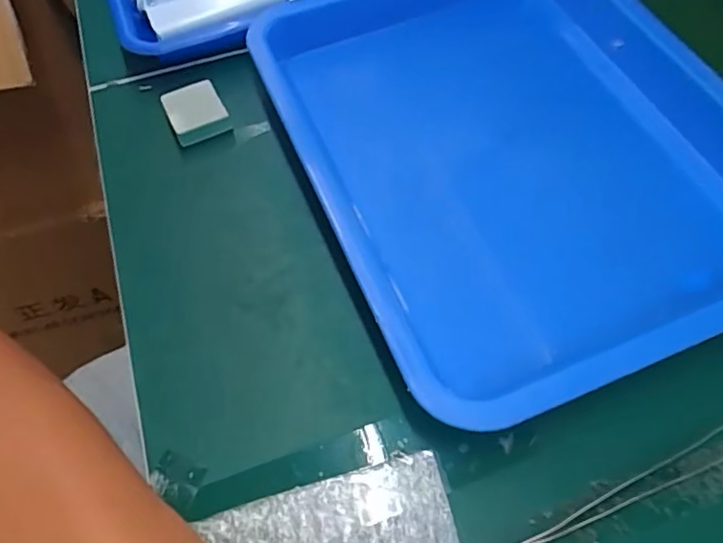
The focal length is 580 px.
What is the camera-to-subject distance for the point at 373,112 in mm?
476

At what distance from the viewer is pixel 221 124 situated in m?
0.39

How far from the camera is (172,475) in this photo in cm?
28.8

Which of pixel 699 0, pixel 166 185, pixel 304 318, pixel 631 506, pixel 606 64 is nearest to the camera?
pixel 631 506

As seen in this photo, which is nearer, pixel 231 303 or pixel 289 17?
pixel 231 303

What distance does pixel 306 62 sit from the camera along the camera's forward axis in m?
0.43

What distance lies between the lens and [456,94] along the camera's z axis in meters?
0.47

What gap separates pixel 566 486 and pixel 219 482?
16.8 cm

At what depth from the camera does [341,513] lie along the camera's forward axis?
0.898 ft

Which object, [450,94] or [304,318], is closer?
[304,318]

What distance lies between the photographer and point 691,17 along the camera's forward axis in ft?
1.78

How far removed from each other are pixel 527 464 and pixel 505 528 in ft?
0.10

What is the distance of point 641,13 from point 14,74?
0.48 metres

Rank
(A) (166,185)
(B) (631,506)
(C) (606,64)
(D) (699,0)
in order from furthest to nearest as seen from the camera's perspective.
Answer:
(D) (699,0) → (C) (606,64) → (A) (166,185) → (B) (631,506)

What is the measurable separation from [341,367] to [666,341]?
0.16 meters

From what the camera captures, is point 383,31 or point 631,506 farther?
point 383,31

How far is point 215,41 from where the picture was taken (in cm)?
42.2

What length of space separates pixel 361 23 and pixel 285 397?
0.29 m

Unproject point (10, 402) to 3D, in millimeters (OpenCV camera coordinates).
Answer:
(-156, 58, 257)

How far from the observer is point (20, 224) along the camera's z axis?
73.8 centimetres

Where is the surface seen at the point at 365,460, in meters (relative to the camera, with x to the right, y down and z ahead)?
(0.002, 0.093, 0.287)

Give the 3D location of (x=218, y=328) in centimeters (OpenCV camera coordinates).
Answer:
(-8.3, 3.3, 33.5)
